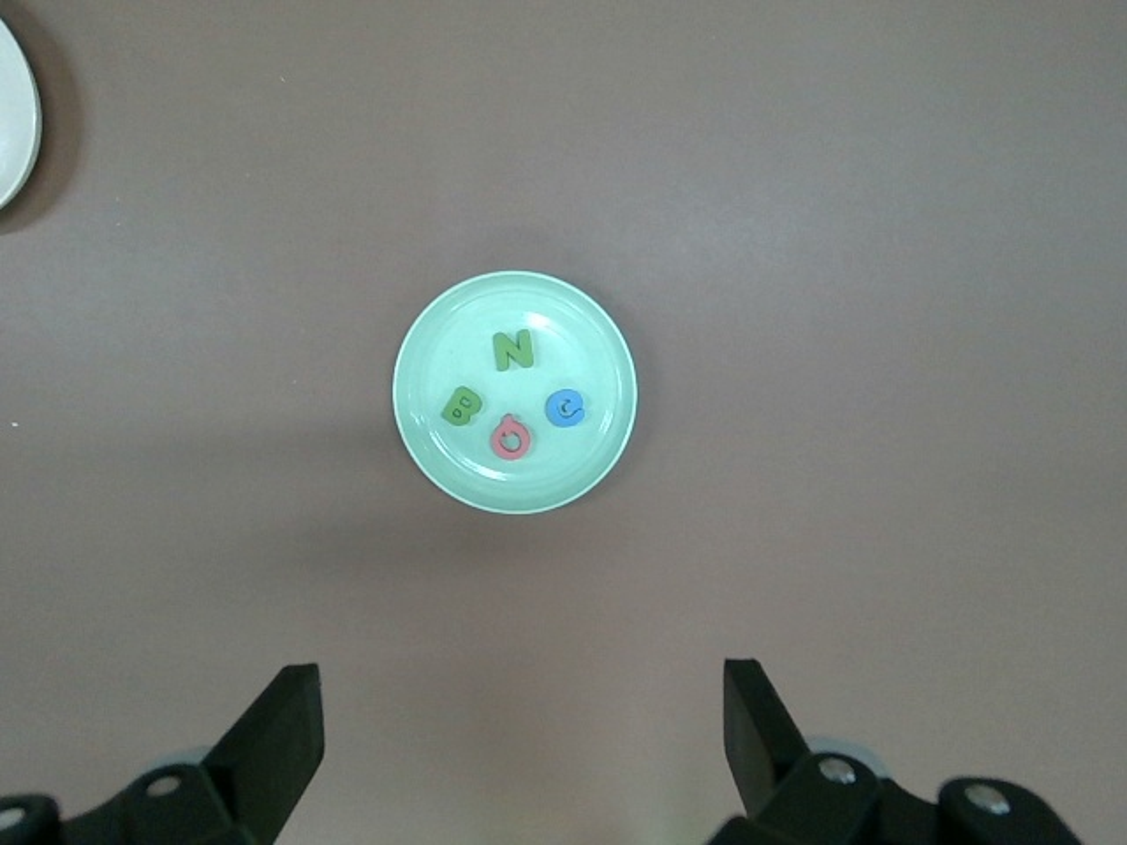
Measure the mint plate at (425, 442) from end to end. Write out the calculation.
Actual size ≈ 19.9 cm
Endpoints: (428, 305), (602, 480)
Apparent size = √((602 - 428)² + (480 - 305)²) = 247 px
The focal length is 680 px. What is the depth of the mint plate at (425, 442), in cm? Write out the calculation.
Distance from the camera = focal length · actual size / apparent size = 680 · 19.9 / 247 = 54.8 cm
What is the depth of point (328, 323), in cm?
57.2
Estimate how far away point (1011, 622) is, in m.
0.596
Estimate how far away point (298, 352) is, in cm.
57.7
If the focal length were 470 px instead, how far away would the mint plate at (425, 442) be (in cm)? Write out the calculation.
Distance from the camera = focal length · actual size / apparent size = 470 · 19.9 / 247 = 37.9 cm
